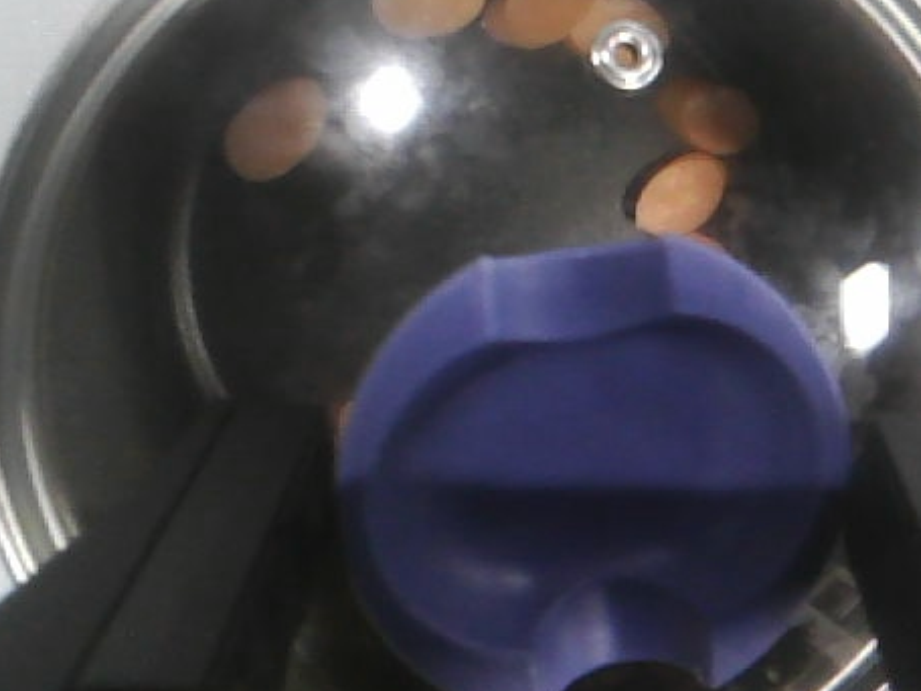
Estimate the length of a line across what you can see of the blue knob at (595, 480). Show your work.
Physical span ≈ 4.6 cm
Edge pixels: (567, 249), (618, 661)
Span in the image = √((618 − 567)² + (661 − 249)²) = 415 px
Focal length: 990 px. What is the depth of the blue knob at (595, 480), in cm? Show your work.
Distance from the camera = focal length × physical span ÷ span in the image = 990 × 4.6 ÷ 415 = 11.0 cm
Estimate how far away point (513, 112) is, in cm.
23.4
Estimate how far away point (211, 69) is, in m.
0.197
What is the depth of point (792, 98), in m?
0.234
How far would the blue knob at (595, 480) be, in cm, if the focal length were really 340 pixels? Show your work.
Distance from the camera = focal length × physical span ÷ span in the image = 340 × 4.6 ÷ 415 = 3.8 cm
